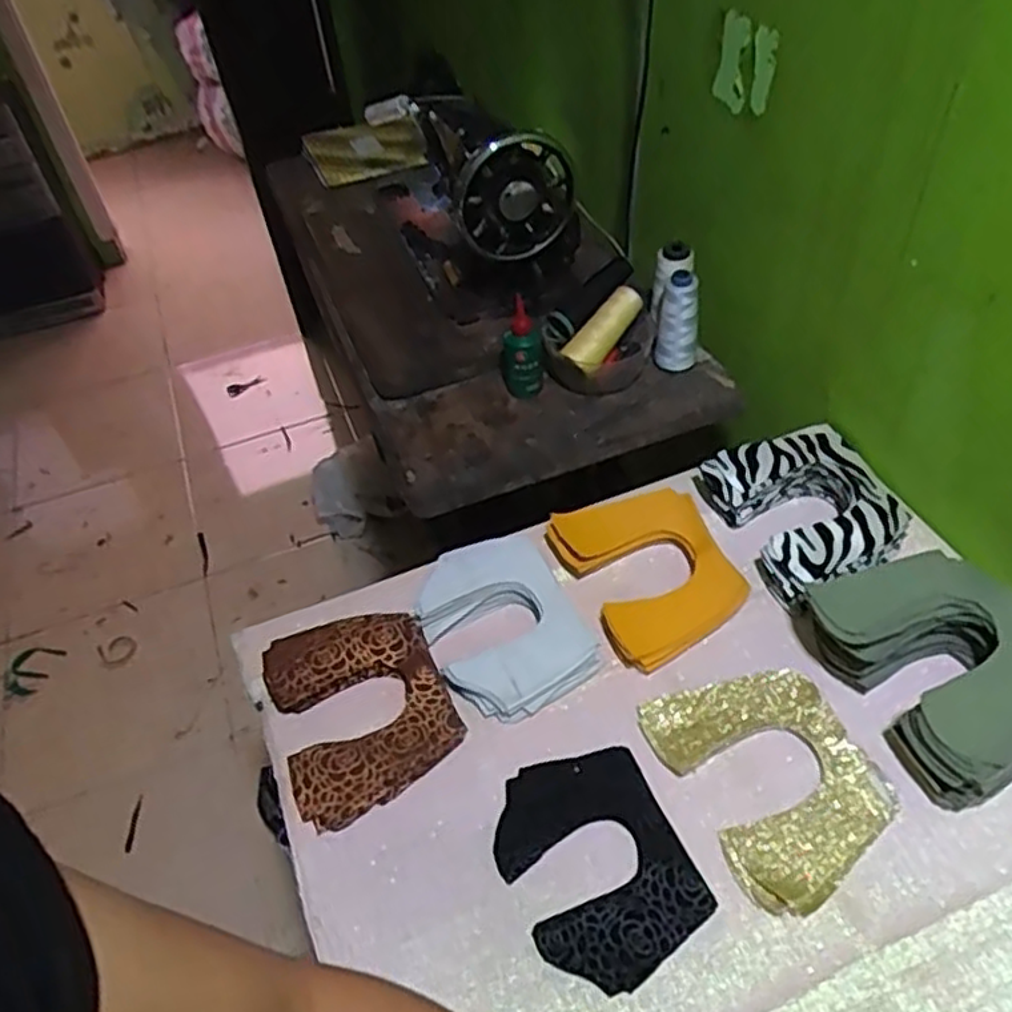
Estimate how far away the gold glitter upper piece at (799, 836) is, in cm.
59.8
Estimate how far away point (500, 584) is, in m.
0.677
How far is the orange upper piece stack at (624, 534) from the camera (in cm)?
71.6
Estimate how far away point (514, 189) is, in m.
0.879
